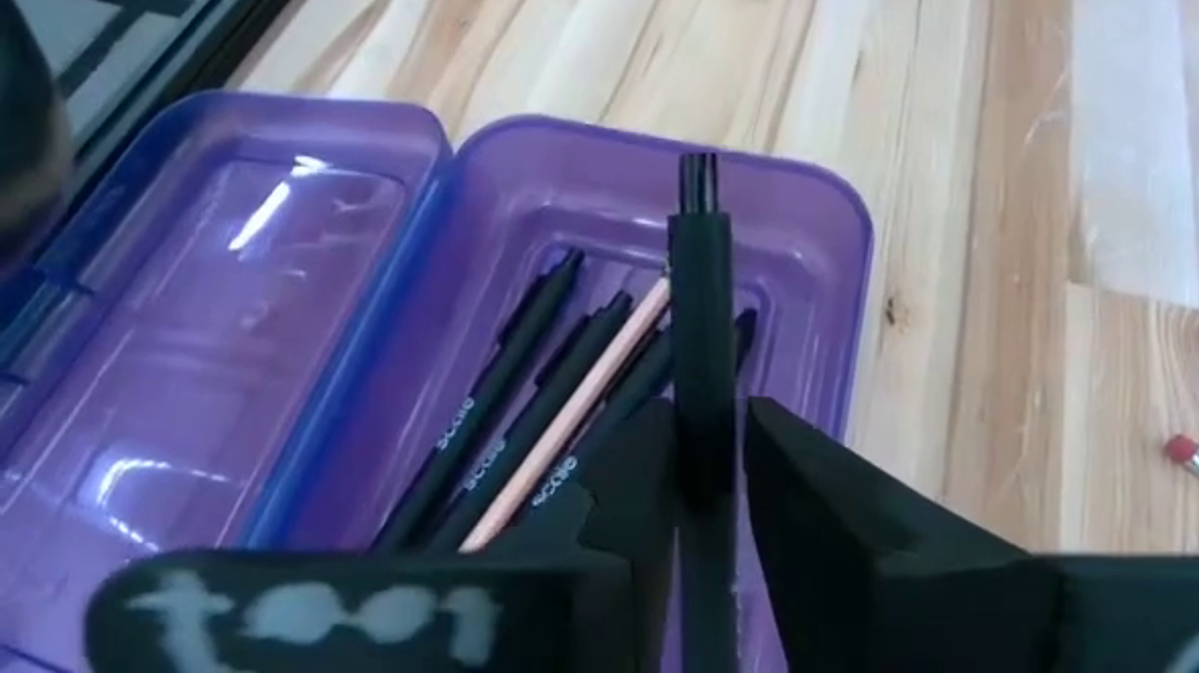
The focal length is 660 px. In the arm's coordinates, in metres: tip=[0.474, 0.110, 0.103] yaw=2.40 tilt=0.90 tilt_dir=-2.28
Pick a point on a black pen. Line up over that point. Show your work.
Black pen: at (702, 289)
Where the gripper would land: (715, 428)
Gap right in the image: about -0.002 m
Gap up in the image: about 0.013 m
Image right, in the arm's axes = (cos(yaw), sin(yaw)) = (cos(2.40), sin(2.40)) = (-0.737, 0.675)
Image up, in the arm's axes = (-sin(yaw), cos(yaw)) = (-0.675, -0.737)
Move = gap right * image right + gap up * image up = -0.002 * (-0.737, 0.675) + 0.013 * (-0.675, -0.737) = (-0.007, -0.011) m
Target = tip + move = (0.474, 0.110) + (-0.007, -0.011) = (0.467, 0.099) m
Length of the move = sqrt((-0.007)^2 + (-0.011)^2) = 0.013 m
Already lined up (within 0.02 m)? 0.013 < 0.02, so yes
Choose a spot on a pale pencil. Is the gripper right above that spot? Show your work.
Pale pencil: at (588, 391)
Where the gripper would land: (715, 428)
Gap right in the image: about -0.035 m
Gap up in the image: about 0.047 m
Image right, in the arm's axes = (cos(yaw), sin(yaw)) = (cos(2.40), sin(2.40)) = (-0.737, 0.675)
Image up, in the arm's axes = (-sin(yaw), cos(yaw)) = (-0.675, -0.737)
Move = gap right * image right + gap up * image up = -0.035 * (-0.737, 0.675) + 0.047 * (-0.675, -0.737) = (-0.006, -0.058) m
Target = tip + move = (0.474, 0.110) + (-0.006, -0.058) = (0.468, 0.052) m
Length of the move = sqrt((-0.006)^2 + (-0.058)^2) = 0.058 m
Lined up (within 0.02 m)? 0.058 >= 0.02, so no
